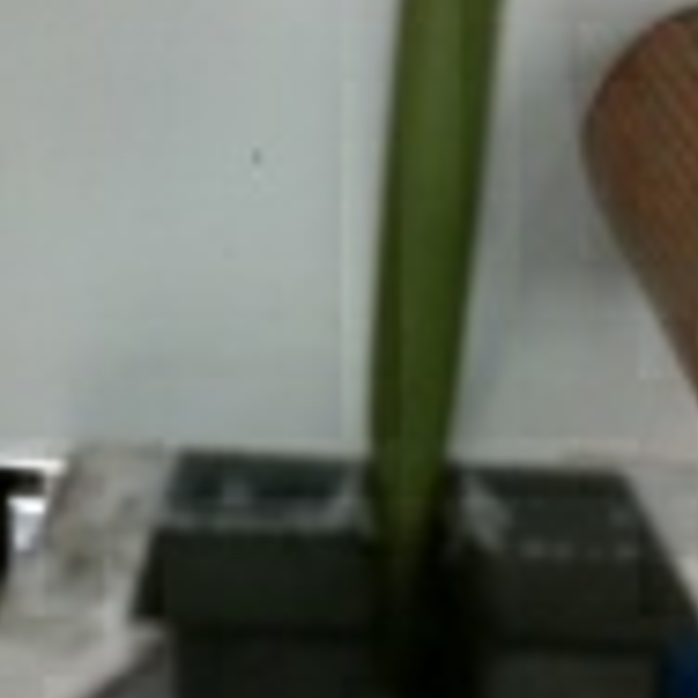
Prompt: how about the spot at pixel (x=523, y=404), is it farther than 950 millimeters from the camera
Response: No

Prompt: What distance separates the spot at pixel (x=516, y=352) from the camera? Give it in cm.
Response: 43.3 centimeters

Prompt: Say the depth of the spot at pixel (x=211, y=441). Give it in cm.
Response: 45.5 centimeters

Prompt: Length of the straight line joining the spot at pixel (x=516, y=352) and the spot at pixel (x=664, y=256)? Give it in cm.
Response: 14.1 centimeters

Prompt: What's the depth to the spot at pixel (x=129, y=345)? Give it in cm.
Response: 43.3 centimeters

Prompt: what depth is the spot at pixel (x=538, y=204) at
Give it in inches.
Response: 15.9 inches

